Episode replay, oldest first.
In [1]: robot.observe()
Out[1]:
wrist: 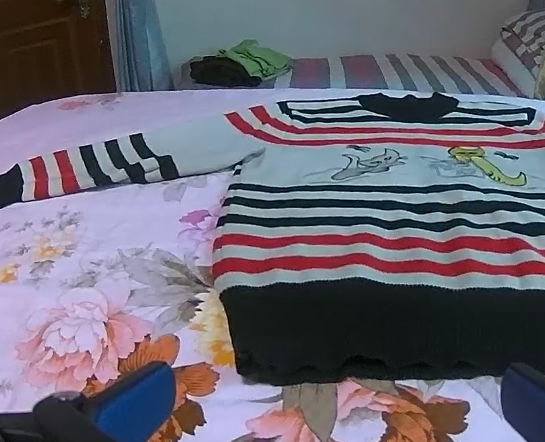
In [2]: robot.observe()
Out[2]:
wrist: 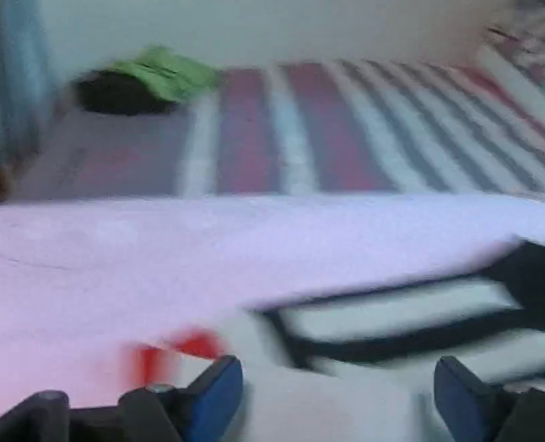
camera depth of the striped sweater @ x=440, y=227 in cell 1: 17 inches
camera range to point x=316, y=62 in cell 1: 76 inches
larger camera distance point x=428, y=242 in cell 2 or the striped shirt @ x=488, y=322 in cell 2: point x=428, y=242 in cell 2
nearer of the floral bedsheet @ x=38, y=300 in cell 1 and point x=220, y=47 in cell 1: the floral bedsheet @ x=38, y=300 in cell 1
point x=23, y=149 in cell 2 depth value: 53 inches
